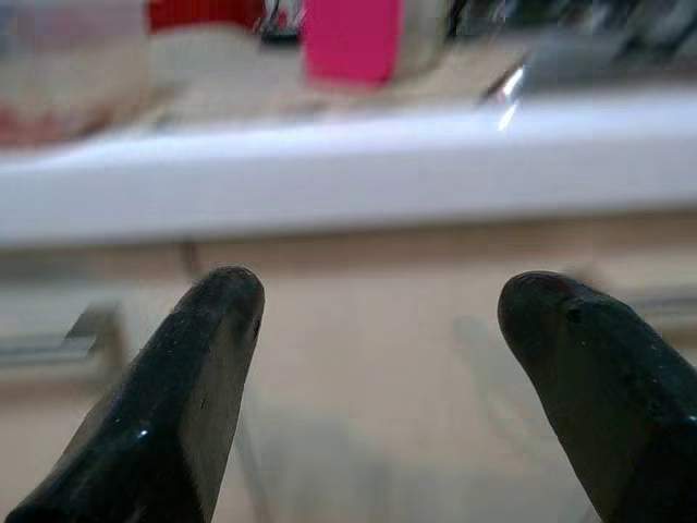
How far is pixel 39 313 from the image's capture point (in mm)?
225

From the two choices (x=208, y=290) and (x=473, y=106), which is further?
(x=473, y=106)

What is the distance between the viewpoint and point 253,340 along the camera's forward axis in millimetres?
95

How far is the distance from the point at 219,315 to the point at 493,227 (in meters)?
0.167

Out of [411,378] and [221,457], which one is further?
[411,378]

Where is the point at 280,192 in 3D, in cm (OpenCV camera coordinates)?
(-2.9, -2.8, 18.6)

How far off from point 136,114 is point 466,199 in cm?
15.6

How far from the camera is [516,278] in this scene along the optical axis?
0.323ft

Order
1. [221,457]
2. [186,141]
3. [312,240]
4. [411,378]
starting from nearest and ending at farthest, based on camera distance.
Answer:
[221,457] → [186,141] → [312,240] → [411,378]

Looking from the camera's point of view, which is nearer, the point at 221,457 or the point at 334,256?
the point at 221,457

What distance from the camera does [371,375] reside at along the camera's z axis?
0.269m

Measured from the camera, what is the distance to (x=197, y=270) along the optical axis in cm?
22.2

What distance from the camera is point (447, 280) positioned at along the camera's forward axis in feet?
0.758

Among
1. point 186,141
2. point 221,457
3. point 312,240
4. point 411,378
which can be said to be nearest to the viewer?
point 221,457

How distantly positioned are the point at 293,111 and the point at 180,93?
0.076 meters

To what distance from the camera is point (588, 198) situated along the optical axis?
0.194m

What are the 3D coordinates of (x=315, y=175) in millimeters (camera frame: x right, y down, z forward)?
(-14, -34, 183)

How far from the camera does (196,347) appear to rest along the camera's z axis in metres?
0.067

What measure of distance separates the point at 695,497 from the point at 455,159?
0.146 meters

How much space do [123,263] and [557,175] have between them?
0.678 feet

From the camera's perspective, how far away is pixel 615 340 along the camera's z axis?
0.224 ft

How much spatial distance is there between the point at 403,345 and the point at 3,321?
0.701 ft

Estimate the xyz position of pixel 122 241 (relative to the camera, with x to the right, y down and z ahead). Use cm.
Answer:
(-10.5, -0.8, 20.2)
